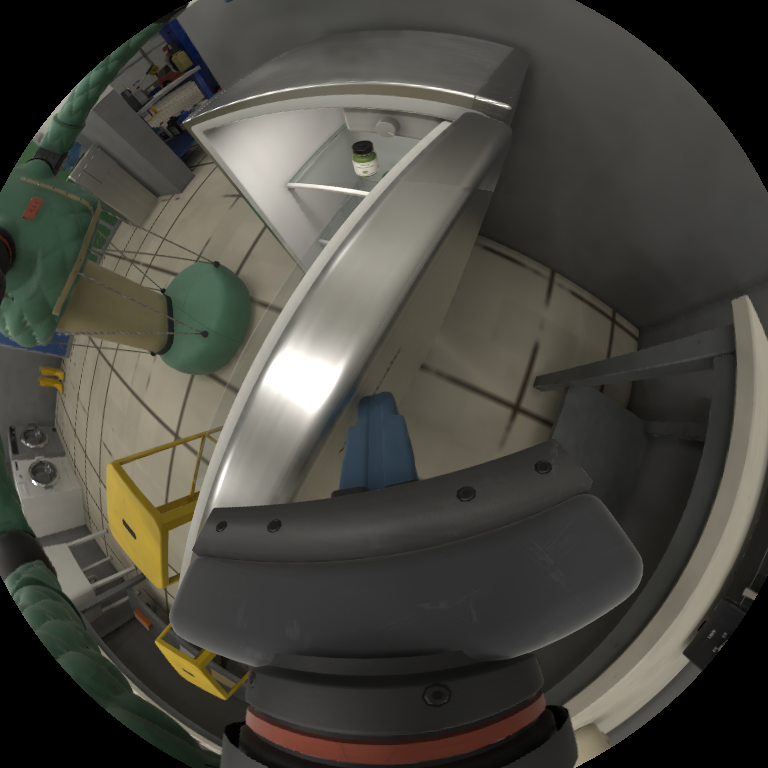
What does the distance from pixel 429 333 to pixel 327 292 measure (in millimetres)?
320

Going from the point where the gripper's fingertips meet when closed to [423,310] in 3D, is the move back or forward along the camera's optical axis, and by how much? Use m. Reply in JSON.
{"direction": "forward", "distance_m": 0.049}

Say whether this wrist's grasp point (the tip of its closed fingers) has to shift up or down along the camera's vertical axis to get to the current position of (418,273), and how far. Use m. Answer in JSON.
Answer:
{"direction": "up", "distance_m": 0.071}

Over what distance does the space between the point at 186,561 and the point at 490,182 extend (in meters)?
0.41

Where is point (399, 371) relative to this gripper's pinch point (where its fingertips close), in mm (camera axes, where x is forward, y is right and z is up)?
(133, 20, 28)

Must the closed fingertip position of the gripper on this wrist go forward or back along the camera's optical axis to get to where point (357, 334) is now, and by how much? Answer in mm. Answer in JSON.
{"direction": "back", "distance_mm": 33}

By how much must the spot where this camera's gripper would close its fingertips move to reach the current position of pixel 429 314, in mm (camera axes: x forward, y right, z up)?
(109, 50, 87)

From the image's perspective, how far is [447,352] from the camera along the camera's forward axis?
95.6 centimetres

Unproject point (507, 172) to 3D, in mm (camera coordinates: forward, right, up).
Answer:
(583, 409, 700)

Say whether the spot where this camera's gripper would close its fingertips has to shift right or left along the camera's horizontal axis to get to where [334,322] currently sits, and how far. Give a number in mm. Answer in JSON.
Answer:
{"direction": "left", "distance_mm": 21}

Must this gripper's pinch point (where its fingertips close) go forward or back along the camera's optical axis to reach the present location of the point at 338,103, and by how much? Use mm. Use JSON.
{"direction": "forward", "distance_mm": 25}

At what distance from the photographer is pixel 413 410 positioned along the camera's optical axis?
0.95 m

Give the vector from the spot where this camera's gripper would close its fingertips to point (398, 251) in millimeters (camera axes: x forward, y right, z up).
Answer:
(-31, 10, 82)

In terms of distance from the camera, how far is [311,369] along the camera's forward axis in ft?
0.39

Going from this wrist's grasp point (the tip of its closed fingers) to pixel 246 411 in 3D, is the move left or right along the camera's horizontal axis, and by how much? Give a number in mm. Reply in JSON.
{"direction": "left", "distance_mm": 70}

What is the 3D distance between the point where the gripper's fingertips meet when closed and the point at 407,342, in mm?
83

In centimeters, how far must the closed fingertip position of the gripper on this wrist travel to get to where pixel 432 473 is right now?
85.9

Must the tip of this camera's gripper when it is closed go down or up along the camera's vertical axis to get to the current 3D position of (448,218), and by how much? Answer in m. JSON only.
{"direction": "up", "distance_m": 0.109}

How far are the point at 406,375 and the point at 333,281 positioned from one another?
1.066 feet

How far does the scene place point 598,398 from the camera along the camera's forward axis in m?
0.67
